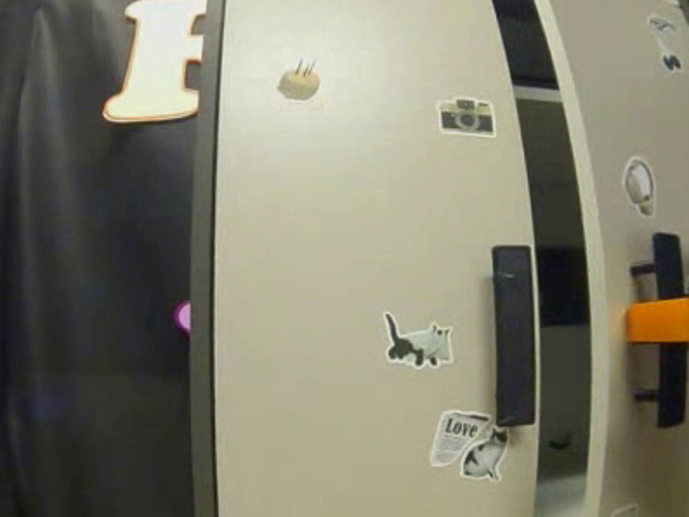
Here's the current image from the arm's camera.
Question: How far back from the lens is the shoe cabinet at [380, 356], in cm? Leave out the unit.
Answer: 39.5

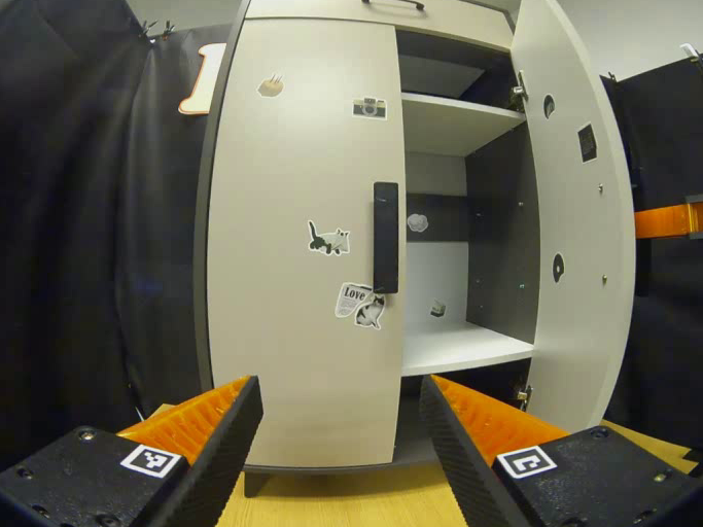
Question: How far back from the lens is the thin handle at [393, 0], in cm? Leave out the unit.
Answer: 40.6

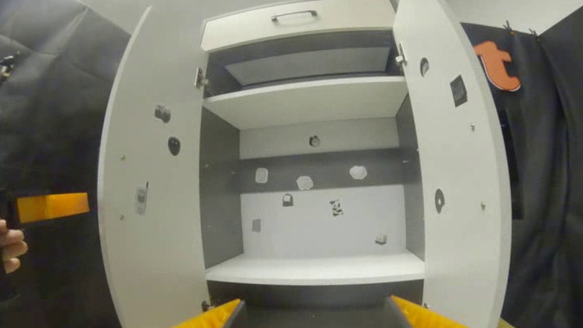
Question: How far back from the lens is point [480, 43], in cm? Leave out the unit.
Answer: 78.7

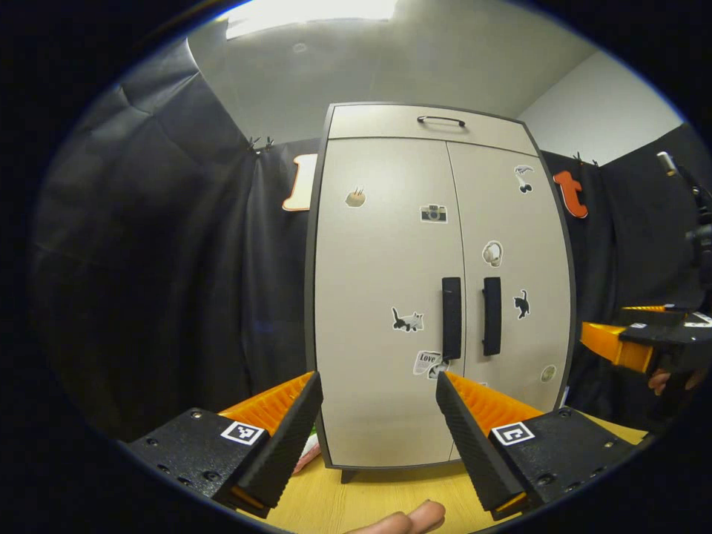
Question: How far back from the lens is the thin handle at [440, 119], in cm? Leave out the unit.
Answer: 43.3

